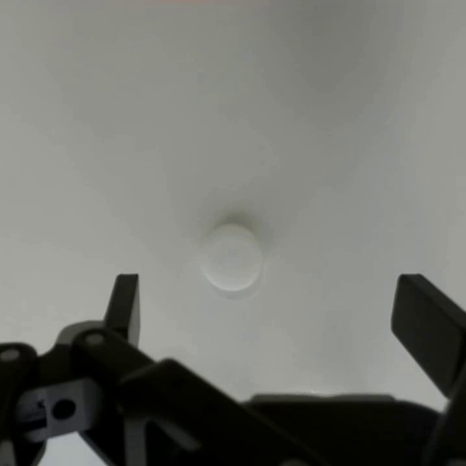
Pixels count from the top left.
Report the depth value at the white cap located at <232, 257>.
Roughly 21.3 cm.

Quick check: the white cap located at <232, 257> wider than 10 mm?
yep

